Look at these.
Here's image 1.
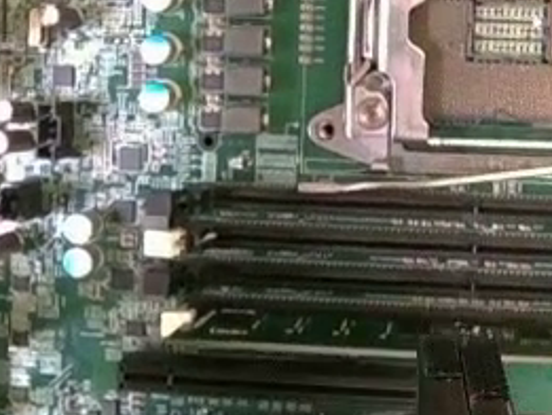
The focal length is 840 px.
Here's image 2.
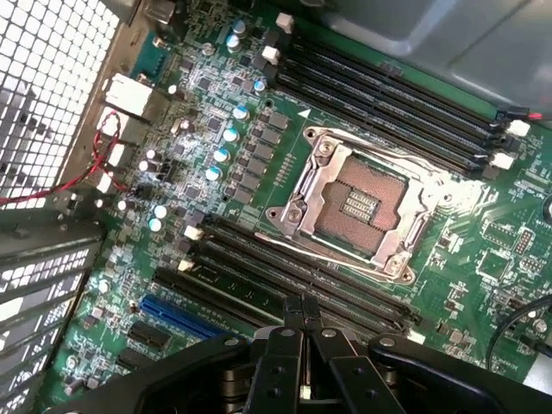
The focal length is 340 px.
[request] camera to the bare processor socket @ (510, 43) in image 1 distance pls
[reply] The camera is 0.208m from the bare processor socket @ (510, 43) in image 1.
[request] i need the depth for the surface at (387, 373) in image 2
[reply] Roughly 0.098m from the viewpoint.
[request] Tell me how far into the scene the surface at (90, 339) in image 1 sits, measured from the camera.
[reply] It's 0.245m away.
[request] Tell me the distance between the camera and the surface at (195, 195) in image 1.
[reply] 0.219m, roughly.
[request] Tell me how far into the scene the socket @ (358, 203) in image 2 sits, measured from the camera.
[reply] I'd say 0.212m.
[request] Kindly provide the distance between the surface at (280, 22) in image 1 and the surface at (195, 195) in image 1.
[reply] approx 0.051m
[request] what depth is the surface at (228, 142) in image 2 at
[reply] Roughly 0.215m.
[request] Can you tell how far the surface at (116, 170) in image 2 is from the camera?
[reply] Depth: 0.211m.
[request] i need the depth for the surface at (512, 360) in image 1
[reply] 0.205m, roughly.
